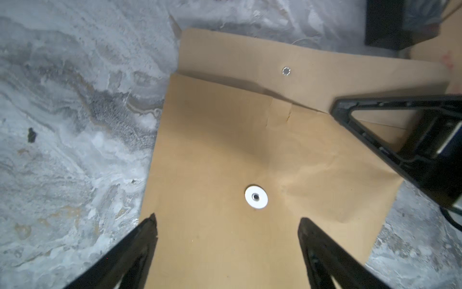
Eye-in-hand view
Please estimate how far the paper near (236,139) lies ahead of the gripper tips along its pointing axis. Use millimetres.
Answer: 87 mm
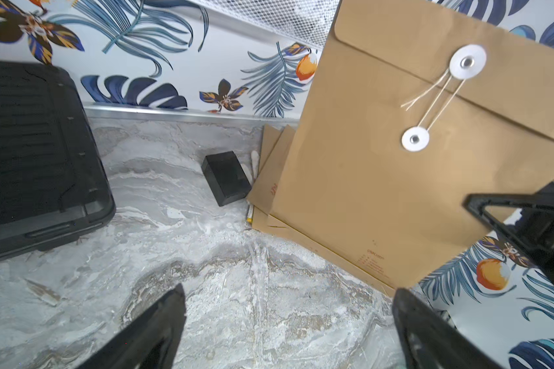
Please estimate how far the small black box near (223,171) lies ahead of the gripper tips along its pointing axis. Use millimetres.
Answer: 370 mm
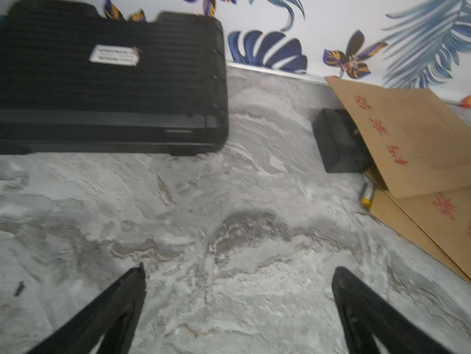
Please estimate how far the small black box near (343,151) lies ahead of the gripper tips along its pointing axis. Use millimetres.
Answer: 233 mm
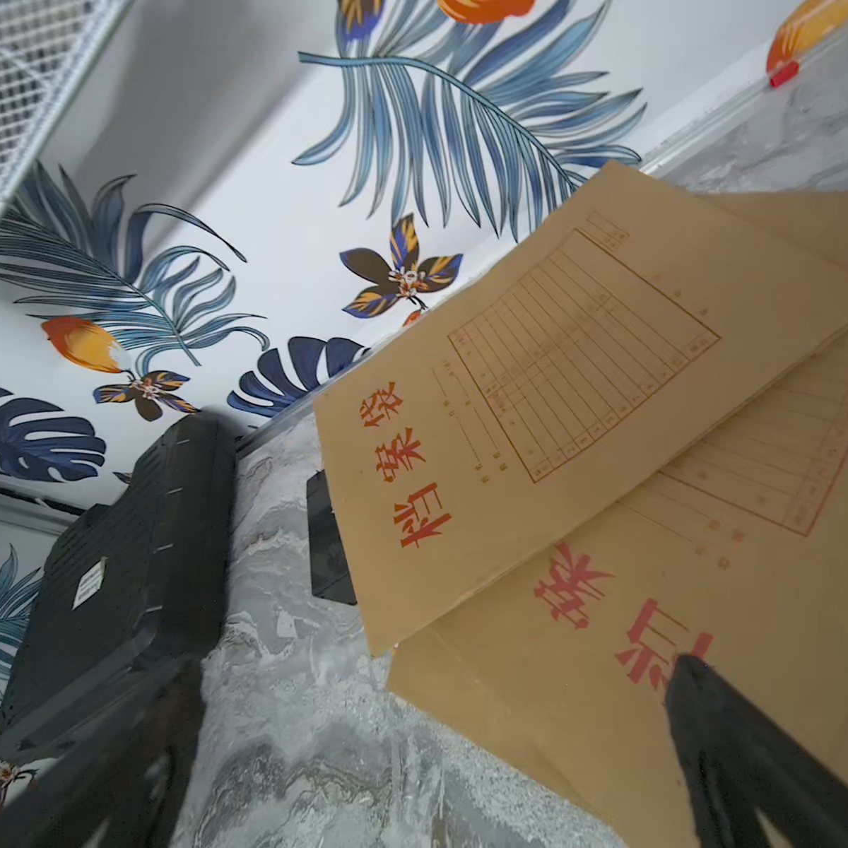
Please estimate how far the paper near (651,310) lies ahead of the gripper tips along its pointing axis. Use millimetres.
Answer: 263 mm
